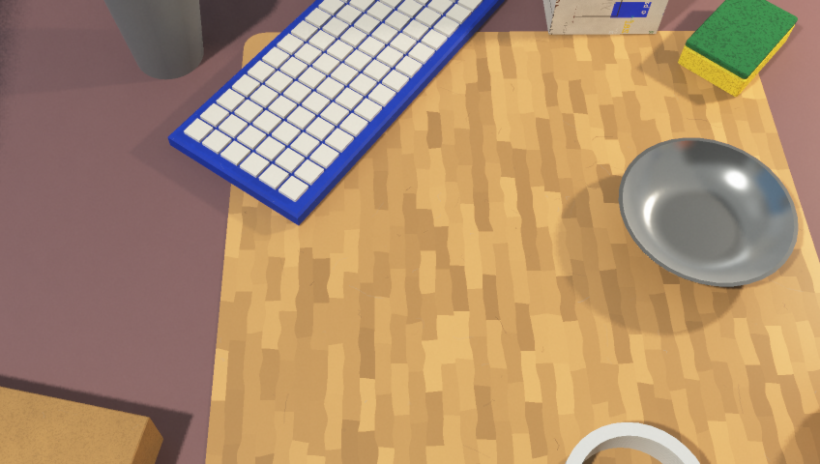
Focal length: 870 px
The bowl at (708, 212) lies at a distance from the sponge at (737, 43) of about 16.3 cm.
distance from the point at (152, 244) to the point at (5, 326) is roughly 11.4 cm
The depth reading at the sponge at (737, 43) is 73.1 cm.
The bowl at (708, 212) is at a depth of 66.9 cm.
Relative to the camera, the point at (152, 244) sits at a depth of 64.6 cm.
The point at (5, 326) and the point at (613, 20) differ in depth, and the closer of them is the point at (5, 326).
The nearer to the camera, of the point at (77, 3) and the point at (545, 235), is the point at (545, 235).
